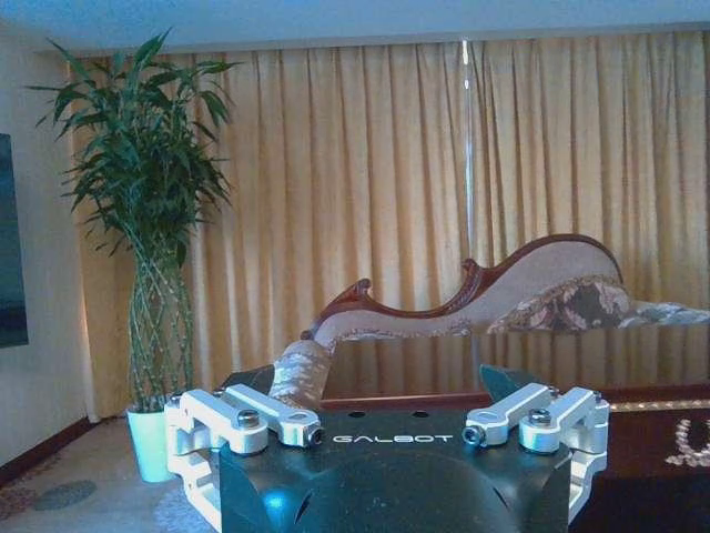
Tell me the distance from the viewpoint to pixel (50, 309). Measure in m. Leave out the unit. Answer: 2.48
Can you measure pixel (123, 189) to pixel (414, 269) in m? Leave out the unit. Answer: 1.70
Depth of pixel (118, 444) from the viewer in m? Leave out the unit. Answer: 2.48
How much distance lies between pixel (118, 444) and pixel (316, 69), point to point in m? Leave out the unit. Answer: 2.55
